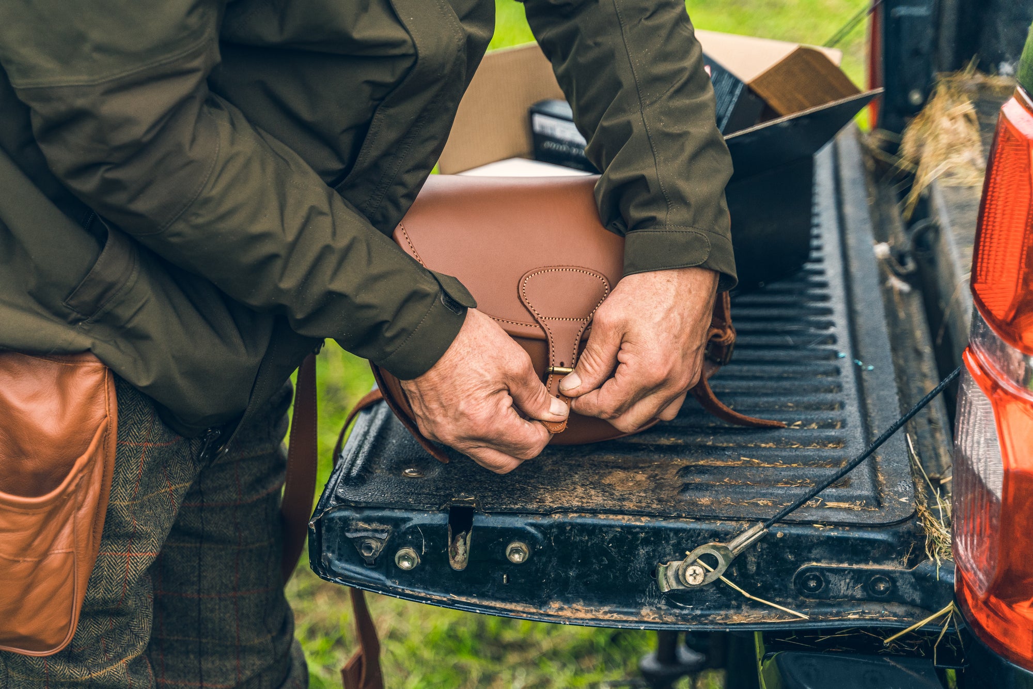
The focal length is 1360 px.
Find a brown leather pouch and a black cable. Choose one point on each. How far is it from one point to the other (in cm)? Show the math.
Brown leather pouch: at (534, 277), depth ~ 127.9 cm
Black cable: at (865, 453), depth ~ 116.8 cm
Gap across the image ~ 32.5 cm
Depth gap = 127.9 - 116.8 = 11.1 cm
Straight-line distance = sqrt(gap across the image**2 + depth gap**2) = sqrt(32.5**2 + 11.1**2) = 34.3 cm
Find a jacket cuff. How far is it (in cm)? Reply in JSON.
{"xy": [679, 253], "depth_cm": 125.7}
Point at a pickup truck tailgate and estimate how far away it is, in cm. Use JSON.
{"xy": [675, 480], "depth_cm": 128.8}
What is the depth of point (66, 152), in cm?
105.0
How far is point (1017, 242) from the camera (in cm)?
99.1
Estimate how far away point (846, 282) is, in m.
1.61
